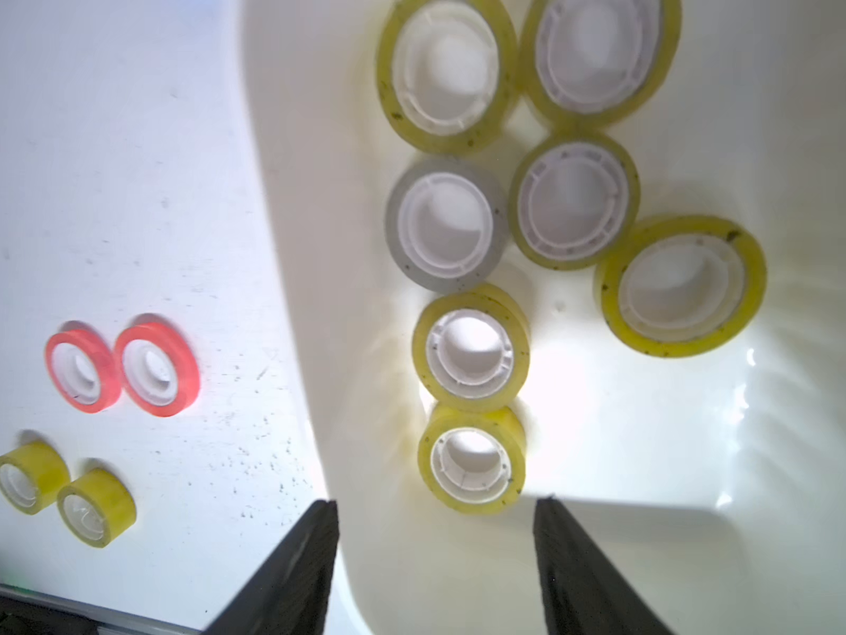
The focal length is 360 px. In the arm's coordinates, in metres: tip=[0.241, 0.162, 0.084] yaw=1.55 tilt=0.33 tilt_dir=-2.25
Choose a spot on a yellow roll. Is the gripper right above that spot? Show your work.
Yellow roll: at (475, 477)
Where the gripper would land: (468, 408)
Offset right in the picture ≈ 0.003 m
Offset up in the picture ≈ -0.040 m
Picture right, in the arm's axes = (cos(yaw), sin(yaw)) = (cos(1.55), sin(1.55)) = (0.021, 1.000)
Picture up, in the arm's axes = (-sin(yaw), cos(yaw)) = (-1.000, 0.021)
Move = offset right × picture right + offset up × picture up = 0.003 × (0.021, 1.000) + (-0.040) × (-1.000, 0.021) = (0.040, 0.002) m
Goal = tip + move = (0.241, 0.162) + (0.040, 0.002) = (0.281, 0.164) m
Distance to move = √(0.040² + 0.002²) = 0.040 m
Lined up (within 0.02 m)? 0.040 ≥ 0.02, so no
